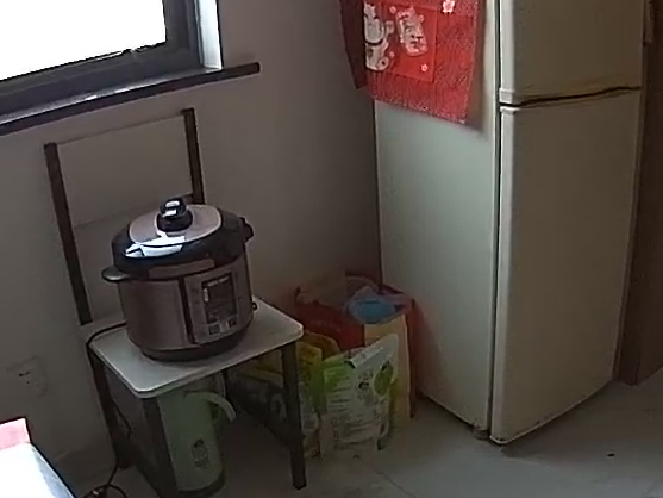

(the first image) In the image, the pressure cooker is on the left.
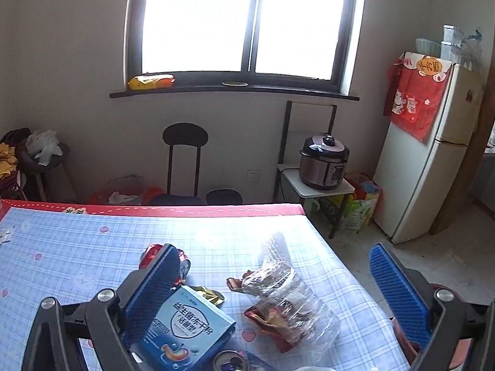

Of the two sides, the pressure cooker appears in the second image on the right.
